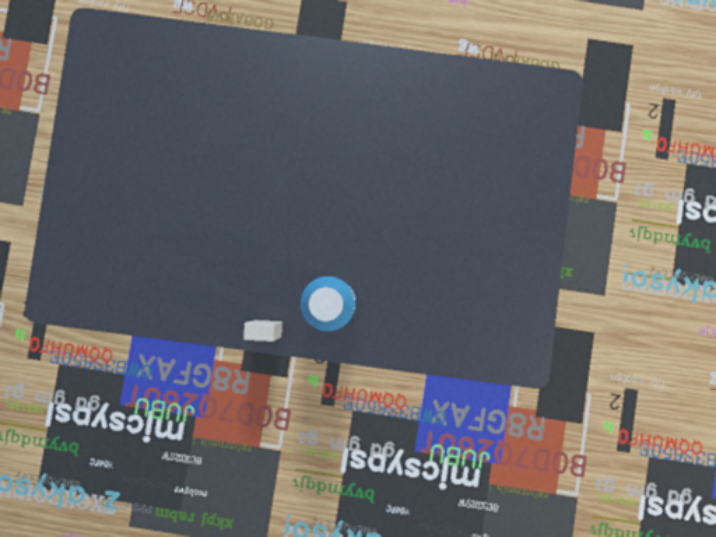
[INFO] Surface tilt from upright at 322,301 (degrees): 90°
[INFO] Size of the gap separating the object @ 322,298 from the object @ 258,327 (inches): 1.3 in
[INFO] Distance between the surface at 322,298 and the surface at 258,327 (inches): 3.6 in
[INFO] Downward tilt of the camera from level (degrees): 87°
